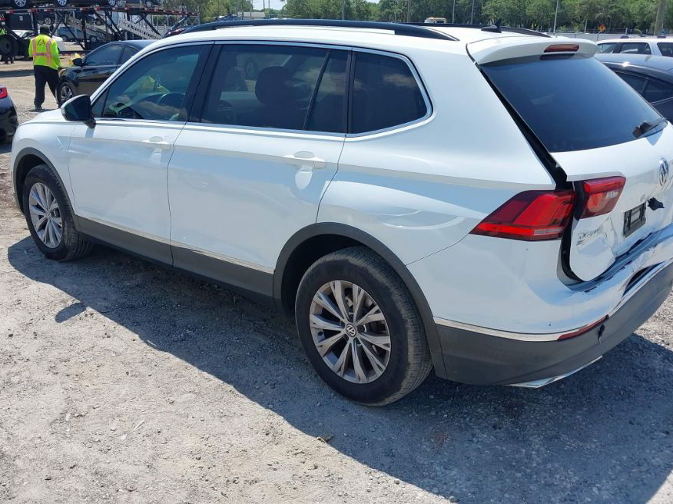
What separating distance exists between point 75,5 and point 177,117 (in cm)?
2613

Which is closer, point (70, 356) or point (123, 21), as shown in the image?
point (70, 356)

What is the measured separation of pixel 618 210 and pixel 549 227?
490mm

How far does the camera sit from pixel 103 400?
351 cm

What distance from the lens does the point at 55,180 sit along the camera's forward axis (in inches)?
200

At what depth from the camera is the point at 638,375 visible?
12.1 feet

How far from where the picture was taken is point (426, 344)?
10.0ft

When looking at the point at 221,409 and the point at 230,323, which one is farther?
the point at 230,323

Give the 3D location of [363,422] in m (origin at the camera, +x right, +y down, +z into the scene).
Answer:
(0.14, 0.88, 3.30)

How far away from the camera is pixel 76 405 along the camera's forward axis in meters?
3.47

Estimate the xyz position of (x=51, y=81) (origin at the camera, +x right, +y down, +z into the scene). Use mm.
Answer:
(-6588, -3941, 14569)

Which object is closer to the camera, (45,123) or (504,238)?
(504,238)

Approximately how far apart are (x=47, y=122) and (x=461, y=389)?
12.8ft

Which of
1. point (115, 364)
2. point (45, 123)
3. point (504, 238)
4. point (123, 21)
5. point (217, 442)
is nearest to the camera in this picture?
point (504, 238)

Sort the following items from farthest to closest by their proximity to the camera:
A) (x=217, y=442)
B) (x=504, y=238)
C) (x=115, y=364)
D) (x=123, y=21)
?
(x=123, y=21)
(x=115, y=364)
(x=217, y=442)
(x=504, y=238)

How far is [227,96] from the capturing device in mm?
3877

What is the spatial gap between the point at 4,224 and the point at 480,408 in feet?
17.5

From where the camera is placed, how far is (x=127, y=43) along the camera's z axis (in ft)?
46.5

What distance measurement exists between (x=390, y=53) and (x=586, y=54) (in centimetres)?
117

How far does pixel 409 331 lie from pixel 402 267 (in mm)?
313

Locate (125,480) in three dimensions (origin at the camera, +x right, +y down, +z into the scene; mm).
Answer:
(-957, 1037, 2915)

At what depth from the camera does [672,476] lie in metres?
2.88

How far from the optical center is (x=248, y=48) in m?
3.82
